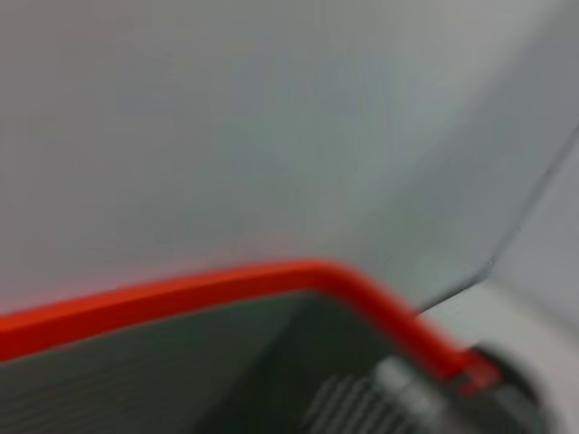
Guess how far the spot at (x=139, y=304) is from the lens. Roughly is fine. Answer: 31 cm
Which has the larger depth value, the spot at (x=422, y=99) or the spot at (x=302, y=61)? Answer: the spot at (x=422, y=99)
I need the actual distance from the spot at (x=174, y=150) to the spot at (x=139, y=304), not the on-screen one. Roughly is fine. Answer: 9 cm
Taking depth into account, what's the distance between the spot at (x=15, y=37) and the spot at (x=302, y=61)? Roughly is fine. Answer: 14 cm
